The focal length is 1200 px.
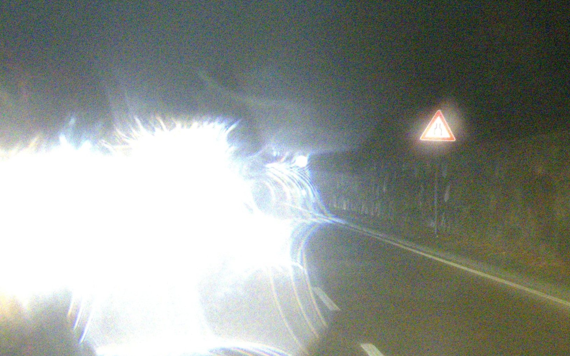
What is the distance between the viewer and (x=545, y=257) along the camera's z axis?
20.2 metres

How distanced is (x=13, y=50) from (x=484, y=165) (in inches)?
759

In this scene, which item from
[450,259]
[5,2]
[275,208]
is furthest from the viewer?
[275,208]

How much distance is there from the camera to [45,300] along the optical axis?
44.5 feet

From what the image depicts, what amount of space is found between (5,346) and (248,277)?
8.29m

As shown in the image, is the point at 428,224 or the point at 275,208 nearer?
the point at 428,224

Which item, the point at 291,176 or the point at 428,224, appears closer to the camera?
the point at 428,224

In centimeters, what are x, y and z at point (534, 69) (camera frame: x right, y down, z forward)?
(711, -308, 3420)

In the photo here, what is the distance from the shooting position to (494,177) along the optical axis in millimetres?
25849

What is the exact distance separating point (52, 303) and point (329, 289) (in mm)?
4610

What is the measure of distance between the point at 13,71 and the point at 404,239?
1917 centimetres

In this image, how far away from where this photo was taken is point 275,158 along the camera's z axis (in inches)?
2648

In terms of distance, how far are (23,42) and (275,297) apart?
21.0ft

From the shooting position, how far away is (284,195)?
67.3m

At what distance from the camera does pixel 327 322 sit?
13.1m

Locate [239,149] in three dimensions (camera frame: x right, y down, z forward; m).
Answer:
(-2.54, -1.57, 67.20)

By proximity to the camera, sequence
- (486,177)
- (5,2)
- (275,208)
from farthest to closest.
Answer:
(275,208) → (486,177) → (5,2)

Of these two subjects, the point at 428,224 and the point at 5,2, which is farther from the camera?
the point at 428,224

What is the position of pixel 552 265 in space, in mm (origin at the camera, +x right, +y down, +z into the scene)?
(4198, 1358, 18852)

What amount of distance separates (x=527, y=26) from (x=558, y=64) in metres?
2.27

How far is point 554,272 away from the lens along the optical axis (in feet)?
59.9

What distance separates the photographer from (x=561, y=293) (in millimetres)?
16124

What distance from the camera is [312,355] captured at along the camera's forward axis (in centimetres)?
1065
